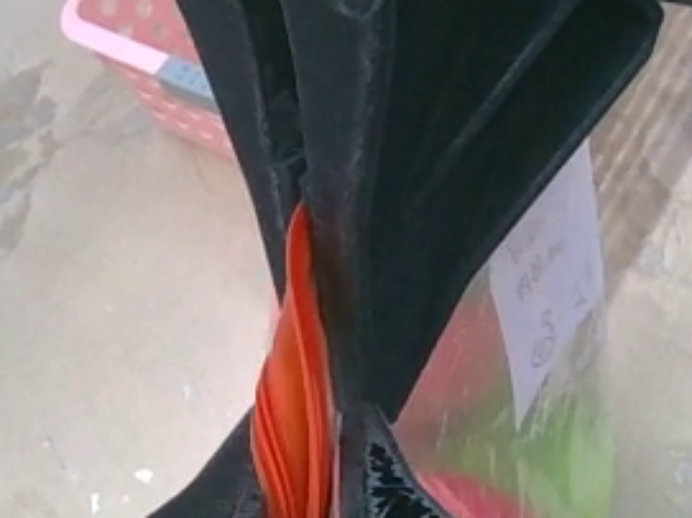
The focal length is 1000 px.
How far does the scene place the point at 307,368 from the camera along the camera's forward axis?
0.403 feet

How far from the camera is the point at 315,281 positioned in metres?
0.133

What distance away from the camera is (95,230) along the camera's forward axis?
46.4 centimetres

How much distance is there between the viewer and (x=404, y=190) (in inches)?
5.51

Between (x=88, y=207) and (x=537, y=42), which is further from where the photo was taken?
(x=88, y=207)

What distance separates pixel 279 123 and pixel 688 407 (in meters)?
0.272

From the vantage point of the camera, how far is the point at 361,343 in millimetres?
137

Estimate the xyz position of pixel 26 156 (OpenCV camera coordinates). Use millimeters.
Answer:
(-159, -51, 498)

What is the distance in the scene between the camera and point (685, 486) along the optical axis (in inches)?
13.61

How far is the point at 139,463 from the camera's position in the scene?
397mm

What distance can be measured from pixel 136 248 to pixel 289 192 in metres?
0.329

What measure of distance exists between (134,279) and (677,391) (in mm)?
235

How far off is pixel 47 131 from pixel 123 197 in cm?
6.7

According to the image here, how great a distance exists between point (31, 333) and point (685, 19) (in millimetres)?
327

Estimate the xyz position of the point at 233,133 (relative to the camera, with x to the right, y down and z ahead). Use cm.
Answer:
(-1.6, -1.8, 14.1)

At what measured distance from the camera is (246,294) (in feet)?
1.403

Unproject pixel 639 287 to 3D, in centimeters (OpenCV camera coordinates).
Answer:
(11.6, 1.1, 38.8)

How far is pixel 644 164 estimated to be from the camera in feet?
1.361

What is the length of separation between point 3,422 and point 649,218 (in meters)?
0.282
